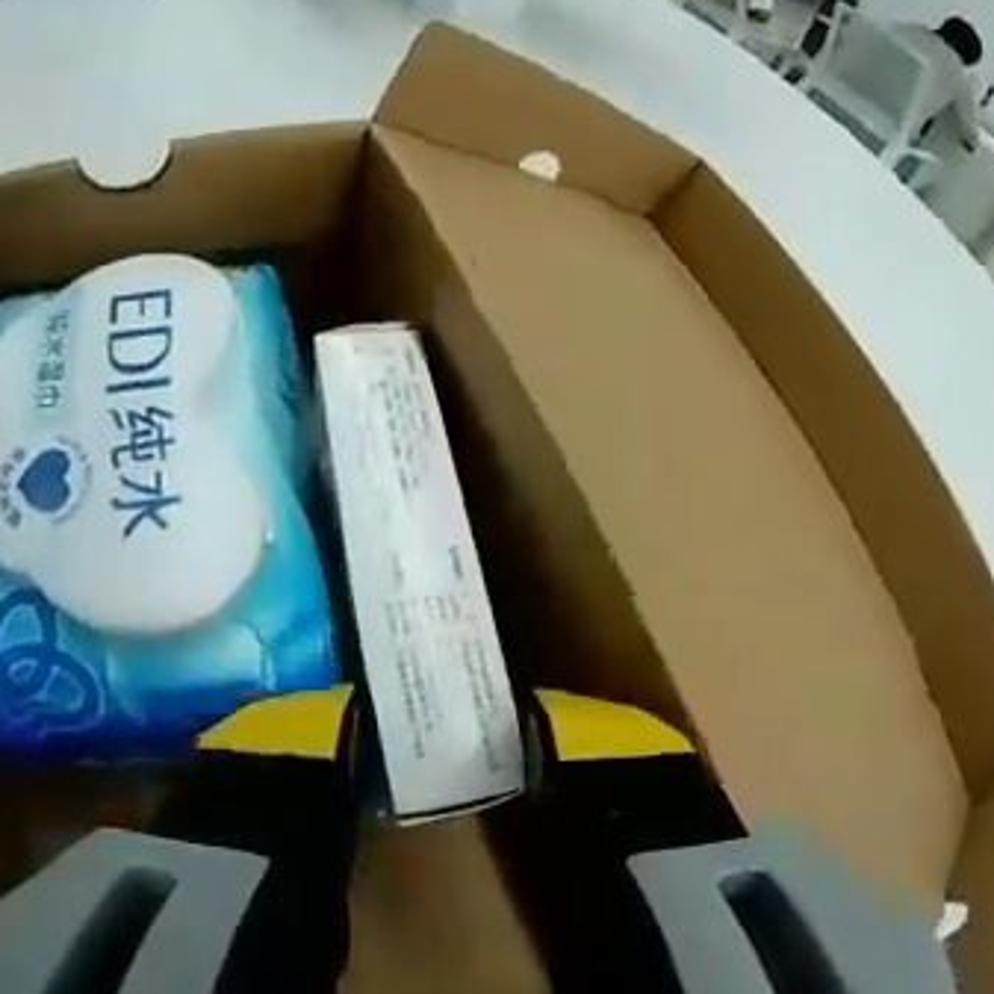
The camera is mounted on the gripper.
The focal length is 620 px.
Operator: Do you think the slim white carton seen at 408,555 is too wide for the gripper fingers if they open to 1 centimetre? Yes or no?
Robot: yes
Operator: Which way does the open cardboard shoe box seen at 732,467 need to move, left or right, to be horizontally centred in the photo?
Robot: left
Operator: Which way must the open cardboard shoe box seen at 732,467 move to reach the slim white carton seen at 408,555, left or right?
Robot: left
